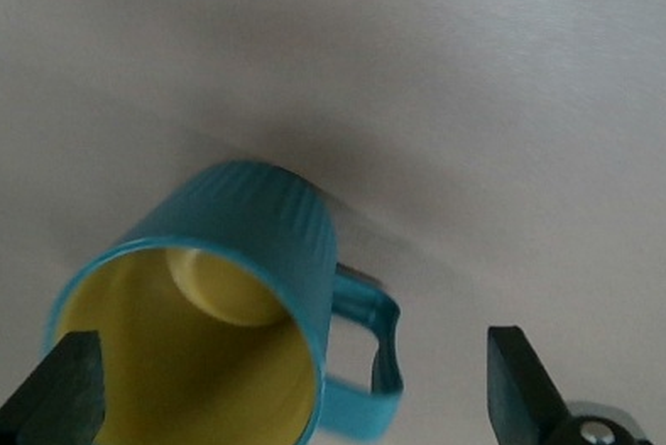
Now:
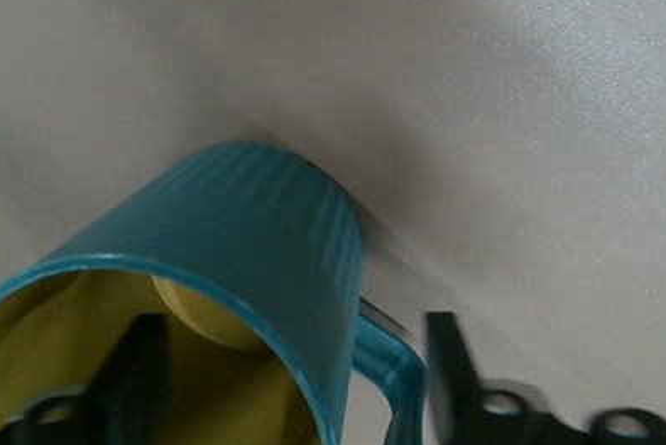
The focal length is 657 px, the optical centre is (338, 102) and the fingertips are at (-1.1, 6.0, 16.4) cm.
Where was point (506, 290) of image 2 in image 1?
[460, 241]
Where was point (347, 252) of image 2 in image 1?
[323, 236]
